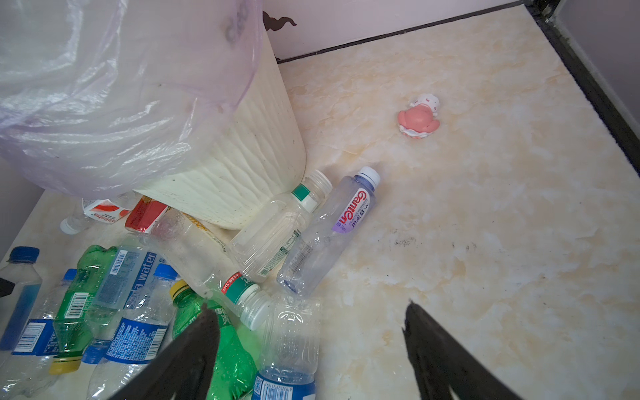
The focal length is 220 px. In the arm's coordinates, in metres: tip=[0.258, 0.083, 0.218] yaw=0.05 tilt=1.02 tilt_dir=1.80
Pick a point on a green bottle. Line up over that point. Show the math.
Green bottle: at (74, 336)
Going straight down, the gripper lands at: (360, 330)
Gap right in the image ~ -0.401 m
Gap up in the image ~ -0.012 m
Image right, in the arm's axes = (cos(yaw), sin(yaw)) = (cos(0.05), sin(0.05)) = (0.999, 0.050)
Image up, in the arm's axes = (-sin(yaw), cos(yaw)) = (-0.050, 0.999)
Move = gap right * image right + gap up * image up = -0.401 * (0.999, 0.050) + (-0.012) * (-0.050, 0.999) = (-0.400, -0.032) m
Goal = tip + move = (0.258, 0.083) + (-0.400, -0.032) = (-0.142, 0.051) m
Distance to move = sqrt((-0.400)**2 + (-0.032)**2) = 0.401 m
Lined up already (within 0.02 m)? 0.401 >= 0.02, so no
